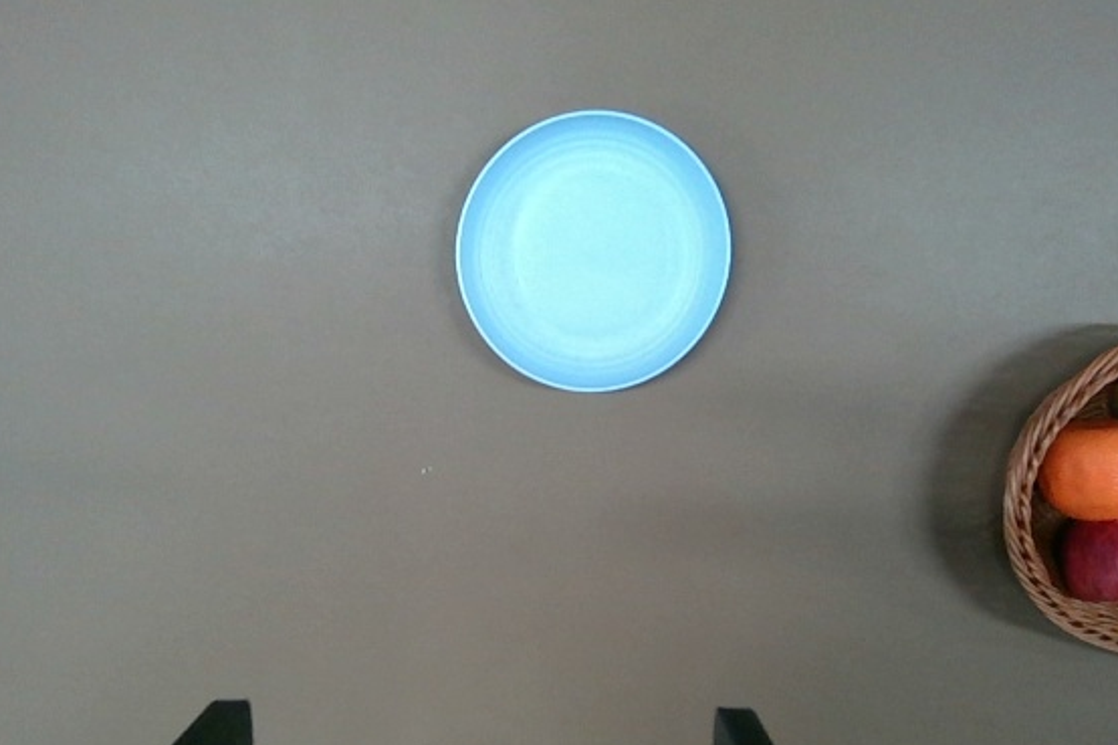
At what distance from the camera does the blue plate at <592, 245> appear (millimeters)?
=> Looks like 586 mm.
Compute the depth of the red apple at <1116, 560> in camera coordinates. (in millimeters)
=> That's 539 mm.
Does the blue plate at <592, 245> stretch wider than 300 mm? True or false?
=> false
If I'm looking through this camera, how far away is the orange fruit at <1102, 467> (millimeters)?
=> It's roughly 528 mm from the lens.
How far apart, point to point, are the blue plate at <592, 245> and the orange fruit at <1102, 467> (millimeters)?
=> 386 mm
